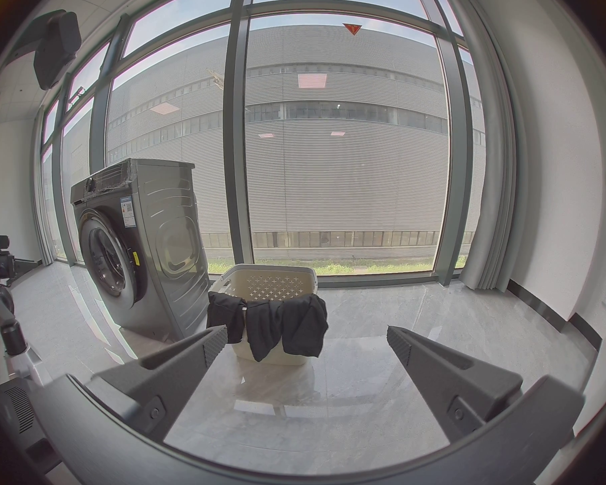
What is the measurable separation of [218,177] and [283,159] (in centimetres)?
43.8

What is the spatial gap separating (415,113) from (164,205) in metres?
1.508

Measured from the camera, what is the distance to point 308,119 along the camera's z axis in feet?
2.973

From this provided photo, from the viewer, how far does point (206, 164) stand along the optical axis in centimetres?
98.8

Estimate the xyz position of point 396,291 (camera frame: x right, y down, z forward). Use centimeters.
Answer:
(65.1, 34.2, 110.4)

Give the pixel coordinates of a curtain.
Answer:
(489, 183)

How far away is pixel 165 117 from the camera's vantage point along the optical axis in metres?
0.872

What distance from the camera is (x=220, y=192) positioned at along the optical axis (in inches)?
41.24

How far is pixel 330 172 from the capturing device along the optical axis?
101.4cm

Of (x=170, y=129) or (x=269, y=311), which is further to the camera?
(x=170, y=129)

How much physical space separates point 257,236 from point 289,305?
75.0 centimetres

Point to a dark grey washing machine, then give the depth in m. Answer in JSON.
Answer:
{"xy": [161, 237], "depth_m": 0.577}

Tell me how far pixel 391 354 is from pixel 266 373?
21.28 inches

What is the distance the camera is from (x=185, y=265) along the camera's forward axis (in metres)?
0.729

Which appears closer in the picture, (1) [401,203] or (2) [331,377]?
(2) [331,377]

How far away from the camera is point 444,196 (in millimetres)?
1036

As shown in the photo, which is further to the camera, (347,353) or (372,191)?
(372,191)

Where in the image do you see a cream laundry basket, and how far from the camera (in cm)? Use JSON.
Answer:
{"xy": [268, 284], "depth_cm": 77.8}

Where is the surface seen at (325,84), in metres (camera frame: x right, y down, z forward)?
(0.136, -0.954, 0.819)

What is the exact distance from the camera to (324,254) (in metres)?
1.190
